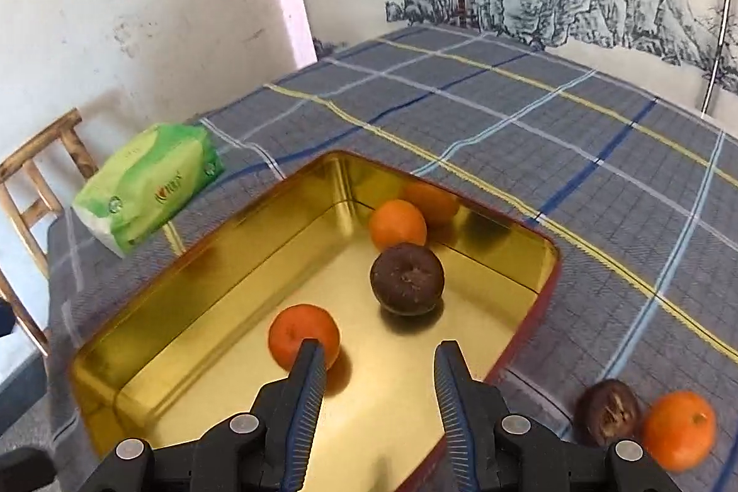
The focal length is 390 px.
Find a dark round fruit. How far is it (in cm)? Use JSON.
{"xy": [405, 275], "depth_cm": 21.3}
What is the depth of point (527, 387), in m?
0.185
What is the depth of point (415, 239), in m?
0.234
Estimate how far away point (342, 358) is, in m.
0.213
